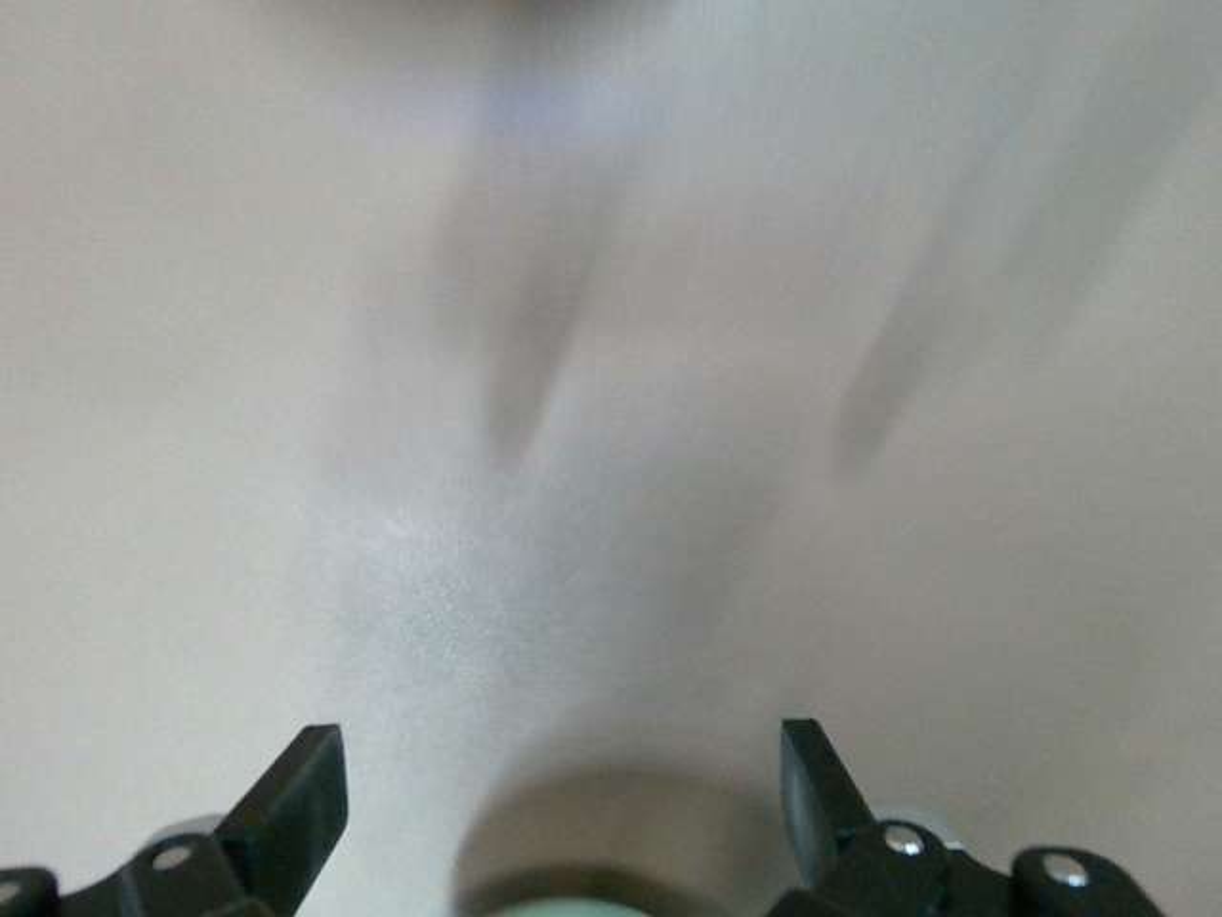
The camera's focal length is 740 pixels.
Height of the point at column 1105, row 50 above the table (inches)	0
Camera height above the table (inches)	8
